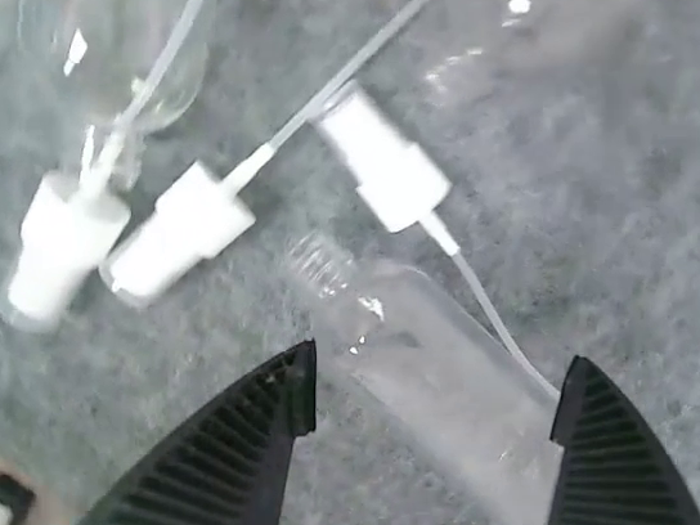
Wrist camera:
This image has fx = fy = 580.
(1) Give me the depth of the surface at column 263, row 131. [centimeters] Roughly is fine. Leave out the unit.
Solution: 17
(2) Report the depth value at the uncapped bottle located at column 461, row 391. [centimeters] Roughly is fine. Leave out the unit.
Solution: 20
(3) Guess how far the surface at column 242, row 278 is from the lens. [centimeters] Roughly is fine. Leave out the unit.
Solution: 18
